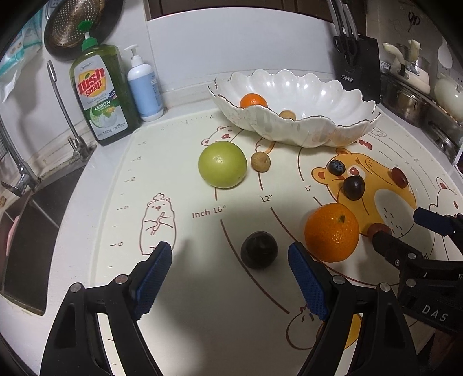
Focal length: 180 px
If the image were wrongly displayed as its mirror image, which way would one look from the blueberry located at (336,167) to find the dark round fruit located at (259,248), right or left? Right
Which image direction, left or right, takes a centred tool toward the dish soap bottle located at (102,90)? Left
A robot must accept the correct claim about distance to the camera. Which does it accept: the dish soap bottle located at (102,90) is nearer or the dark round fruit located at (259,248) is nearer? The dark round fruit is nearer
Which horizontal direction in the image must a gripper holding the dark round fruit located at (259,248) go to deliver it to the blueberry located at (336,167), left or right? Right
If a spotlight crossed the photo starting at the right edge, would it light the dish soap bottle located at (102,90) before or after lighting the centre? After
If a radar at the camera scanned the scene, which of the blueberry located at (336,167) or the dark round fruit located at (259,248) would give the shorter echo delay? The dark round fruit
